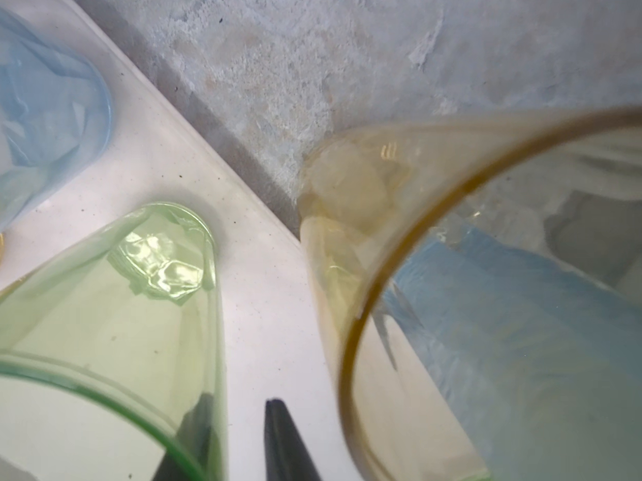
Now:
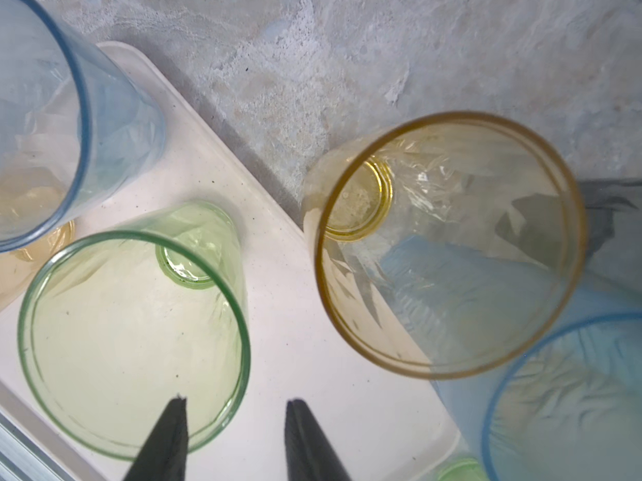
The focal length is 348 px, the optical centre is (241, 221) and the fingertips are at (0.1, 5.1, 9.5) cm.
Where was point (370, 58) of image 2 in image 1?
[390, 2]
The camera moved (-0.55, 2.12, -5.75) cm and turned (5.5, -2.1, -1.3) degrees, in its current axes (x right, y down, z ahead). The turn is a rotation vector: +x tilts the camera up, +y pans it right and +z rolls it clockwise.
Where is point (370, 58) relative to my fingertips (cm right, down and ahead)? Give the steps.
Match in image 1: (390, 2)
Lens distortion: small
With the camera's turn undone = (390, 2) rotated by (-5.5, 2.1, 1.3) degrees = (401, 46)
Disparity in x = 401 - 370 = 31 px
Pixels from centre = 401 - 241 = 160 px
Depth = (focal length * move right - pixels from centre * move ahead) / disparity = (348 * (-0.55) - 160 * (-5.75)) / 31 = (-191.4 - (-920)) / 31 = 728.6 / 31 = 23.5 cm
Right of the camera ~ 8.7 cm
Down from the camera ~ -10.3 cm
Offset = (right, down, depth) - fingertips = (8.7, -10.3, 23.5) - (0.1, 5.1, 9.5) = (8.6, -15.4, 14.0) cm
Between the fingers? no
